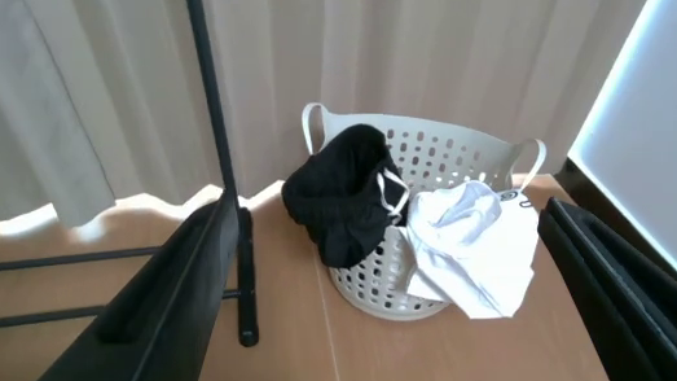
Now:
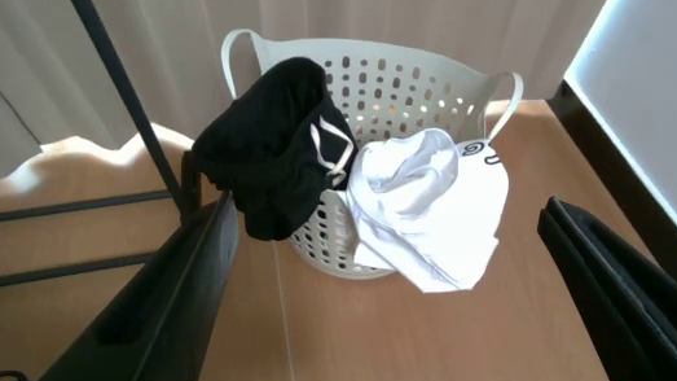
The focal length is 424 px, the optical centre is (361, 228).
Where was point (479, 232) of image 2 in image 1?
[518, 262]
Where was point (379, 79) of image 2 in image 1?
[417, 148]
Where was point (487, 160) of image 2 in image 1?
[521, 204]
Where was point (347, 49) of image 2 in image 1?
[392, 123]
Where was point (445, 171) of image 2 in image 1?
[488, 212]
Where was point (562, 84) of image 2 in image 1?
[566, 161]
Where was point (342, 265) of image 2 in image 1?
[388, 303]
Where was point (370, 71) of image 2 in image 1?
[410, 142]
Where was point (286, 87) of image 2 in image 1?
[350, 148]
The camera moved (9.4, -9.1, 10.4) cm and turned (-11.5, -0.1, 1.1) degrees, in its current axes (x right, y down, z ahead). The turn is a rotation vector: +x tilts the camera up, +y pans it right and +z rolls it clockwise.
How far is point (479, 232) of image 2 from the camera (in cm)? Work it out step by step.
Same point in image 1: (518, 262)
Lens distortion: small
With the camera's turn undone = (518, 262) rotated by (11.5, 0.1, -1.1) degrees = (519, 174)
Shift in y = 174 - 232 = -58 px
Pixels from centre = 174 - 228 = -54 px
Depth = (focal length · move down - pixels from centre · move ahead) / shift = (424 · (-9.1) - (-54) · 10.4) / (-58) = (-3858.4 - (-561.6)) / (-58) = -3296.8 / (-58) = 56.8 cm
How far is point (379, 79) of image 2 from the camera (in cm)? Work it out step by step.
Same point in image 1: (417, 148)
Lens distortion: small
With the camera's turn undone = (417, 148) rotated by (11.5, 0.1, -1.1) degrees = (419, 54)
Shift in x = 419 - 379 = 40 px
Pixels from centre = 419 - 361 = 58 px
Depth = (focal length · move right - pixels from centre · move ahead) / shift = (424 · 9.4 - 58 · 10.4) / 40 = (3985.6 - 603.2) / 40 = 3382.4 / 40 = 84.6 cm
